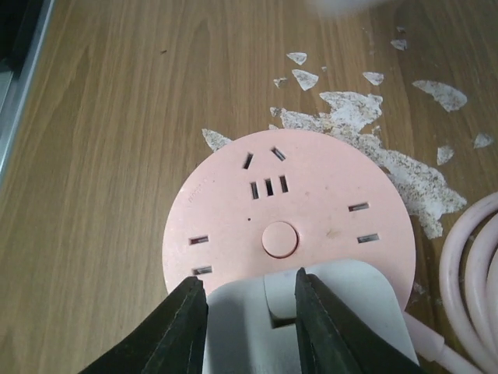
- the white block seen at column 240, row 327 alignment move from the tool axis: 0.003 metres to the left, then 0.007 metres down
